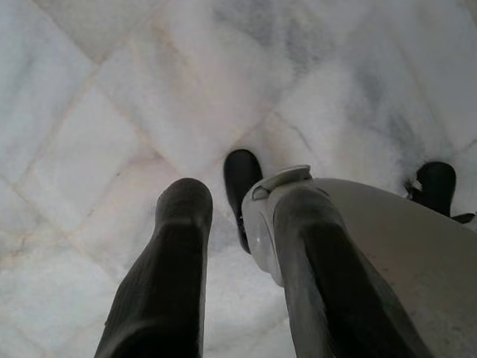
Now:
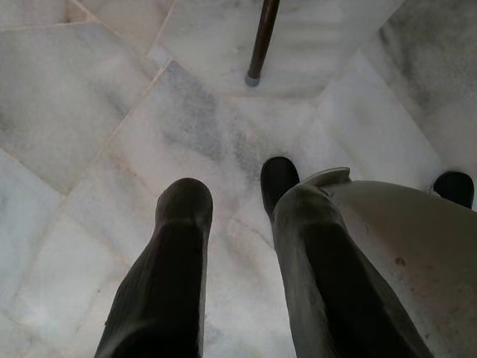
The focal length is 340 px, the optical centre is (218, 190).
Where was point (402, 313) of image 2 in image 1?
on the gripper
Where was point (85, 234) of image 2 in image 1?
[113, 110]
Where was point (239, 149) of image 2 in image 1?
[291, 36]
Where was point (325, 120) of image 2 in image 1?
[385, 18]
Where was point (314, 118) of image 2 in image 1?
[374, 14]
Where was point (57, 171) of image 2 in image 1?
[93, 37]
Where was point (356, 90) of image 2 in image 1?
out of view
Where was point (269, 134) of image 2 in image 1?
[324, 25]
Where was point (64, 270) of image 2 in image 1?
[84, 147]
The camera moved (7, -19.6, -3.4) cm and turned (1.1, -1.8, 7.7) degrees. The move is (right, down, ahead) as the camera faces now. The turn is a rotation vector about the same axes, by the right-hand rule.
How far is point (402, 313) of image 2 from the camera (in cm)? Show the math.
Match in image 1: it moves with the camera, so can't triangulate
Estimated depth ≈ 6.3 cm
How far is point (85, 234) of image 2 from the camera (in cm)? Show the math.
Match in image 1: (113, 110)
Lens distortion: small
Corrected for the turn = (113, 110) rotated by (-1.1, 1.8, -7.7) degrees = (116, 131)
Parallax in y = 131 - 234 = -103 px
Pixels from centre = 131 - 190 = -59 px
Depth = (focal length × move down - pixels from centre × move ahead) / parallax = (340 × (-19.6) - (-59) × (-3.4)) / (-103) = (-6664 - 200.6) / (-103) = -6864.6 / (-103) = 66.6 cm
